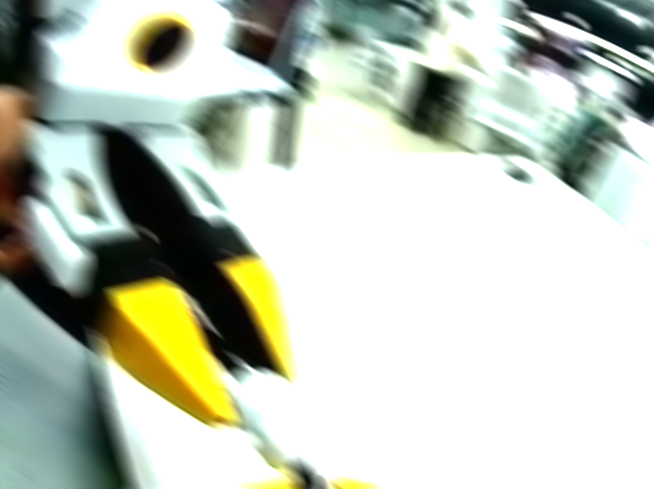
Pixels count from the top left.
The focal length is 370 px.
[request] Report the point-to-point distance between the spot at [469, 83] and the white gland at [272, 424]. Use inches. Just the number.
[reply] 154.9
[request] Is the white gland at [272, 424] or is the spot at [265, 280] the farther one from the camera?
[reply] spot at [265, 280]
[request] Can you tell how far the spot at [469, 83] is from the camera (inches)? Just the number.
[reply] 131.1
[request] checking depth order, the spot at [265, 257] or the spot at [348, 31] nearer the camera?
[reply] spot at [265, 257]
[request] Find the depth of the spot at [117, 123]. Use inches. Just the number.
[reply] 5.3
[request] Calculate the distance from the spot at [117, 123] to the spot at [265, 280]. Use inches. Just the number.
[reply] 3.7
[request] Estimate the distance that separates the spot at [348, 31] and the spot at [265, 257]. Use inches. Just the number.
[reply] 236.2
